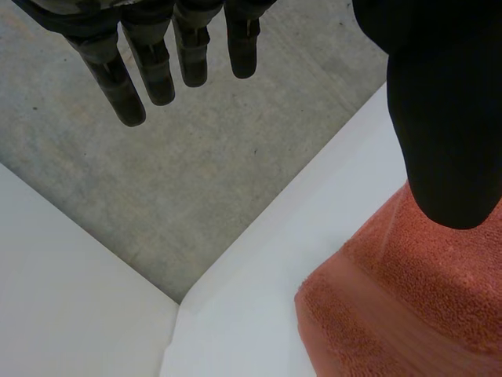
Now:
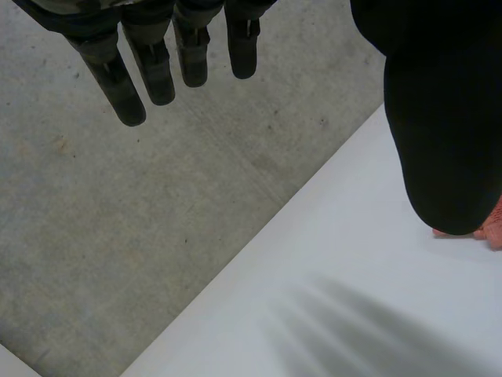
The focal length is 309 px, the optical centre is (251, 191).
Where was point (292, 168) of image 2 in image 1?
[365, 71]
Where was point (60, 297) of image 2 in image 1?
[144, 205]
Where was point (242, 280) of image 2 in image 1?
[320, 181]
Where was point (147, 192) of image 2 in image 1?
[214, 103]
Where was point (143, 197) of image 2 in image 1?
[212, 108]
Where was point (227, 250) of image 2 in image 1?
[297, 161]
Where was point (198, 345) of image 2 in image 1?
[281, 239]
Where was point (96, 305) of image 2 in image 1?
[176, 214]
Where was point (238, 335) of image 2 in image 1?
[328, 223]
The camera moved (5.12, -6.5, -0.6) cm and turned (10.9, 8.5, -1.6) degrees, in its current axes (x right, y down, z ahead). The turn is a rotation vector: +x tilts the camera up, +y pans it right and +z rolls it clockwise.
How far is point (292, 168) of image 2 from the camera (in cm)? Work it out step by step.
In image 1: (365, 71)
Lens distortion: small
Corrected for the turn = (365, 71) rotated by (-10.9, -8.5, 1.6) degrees = (313, 140)
Disparity in y = 140 - 168 = -28 px
Pixels from centre = 140 - 191 = -51 px
Depth = (focal length * move down - pixels from centre * move ahead) / disparity = (309 * (-6.5) - (-51) * (-0.6)) / (-28) = (-2008.5 - 30.6) / (-28) = -2039.1 / (-28) = 72.8 cm
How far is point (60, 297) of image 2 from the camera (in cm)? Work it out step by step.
In image 1: (144, 205)
Lens distortion: small
Corrected for the turn = (144, 205) rotated by (-10.9, -8.5, 1.6) degrees = (84, 264)
Disparity in y = 264 - 297 = -33 px
Pixels from centre = 264 - 191 = 73 px
Depth = (focal length * move down - pixels from centre * move ahead) / disparity = (309 * (-6.5) - 73 * (-0.6)) / (-33) = (-2008.5 - (-43.8)) / (-33) = -1964.7 / (-33) = 59.5 cm
